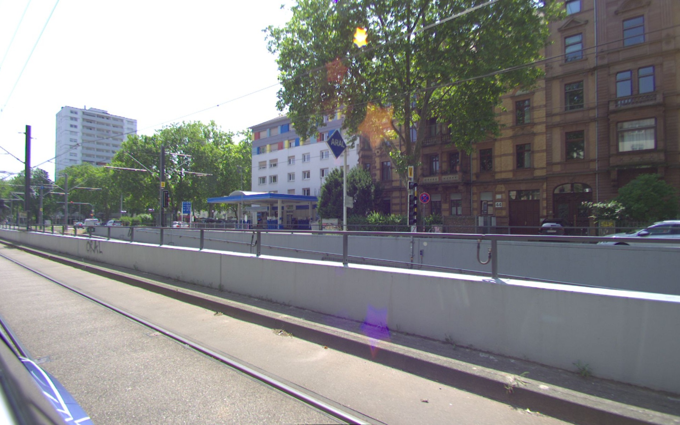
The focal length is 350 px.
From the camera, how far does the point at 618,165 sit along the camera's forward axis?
2336 cm

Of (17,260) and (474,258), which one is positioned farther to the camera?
(17,260)

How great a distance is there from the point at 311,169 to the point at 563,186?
35.5 metres

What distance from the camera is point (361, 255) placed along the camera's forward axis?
14.4 meters

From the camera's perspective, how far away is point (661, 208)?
23.0m

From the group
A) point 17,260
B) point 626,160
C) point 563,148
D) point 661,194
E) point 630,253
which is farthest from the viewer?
point 563,148

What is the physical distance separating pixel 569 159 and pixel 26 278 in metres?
31.6

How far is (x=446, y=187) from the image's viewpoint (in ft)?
107

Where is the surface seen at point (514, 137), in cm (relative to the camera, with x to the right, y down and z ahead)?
(1465, -583, 2886)

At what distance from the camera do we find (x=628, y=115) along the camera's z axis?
2326cm

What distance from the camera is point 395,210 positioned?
3620 cm

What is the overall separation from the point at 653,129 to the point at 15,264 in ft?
113

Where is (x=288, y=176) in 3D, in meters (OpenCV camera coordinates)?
(-8.03, -5.81, 61.27)

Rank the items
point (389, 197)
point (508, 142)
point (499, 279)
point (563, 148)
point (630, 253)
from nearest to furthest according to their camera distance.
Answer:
point (630, 253), point (499, 279), point (563, 148), point (508, 142), point (389, 197)

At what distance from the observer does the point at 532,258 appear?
10325 mm

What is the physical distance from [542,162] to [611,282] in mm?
21307

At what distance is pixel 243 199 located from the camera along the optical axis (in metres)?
50.4

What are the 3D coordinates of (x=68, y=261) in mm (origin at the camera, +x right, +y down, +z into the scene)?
(-9167, 1677, 12161)

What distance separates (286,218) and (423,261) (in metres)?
50.0

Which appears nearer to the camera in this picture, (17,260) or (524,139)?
(17,260)

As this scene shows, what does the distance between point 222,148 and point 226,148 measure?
8.60 metres

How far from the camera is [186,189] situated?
71030 mm

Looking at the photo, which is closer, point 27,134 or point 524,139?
point 27,134
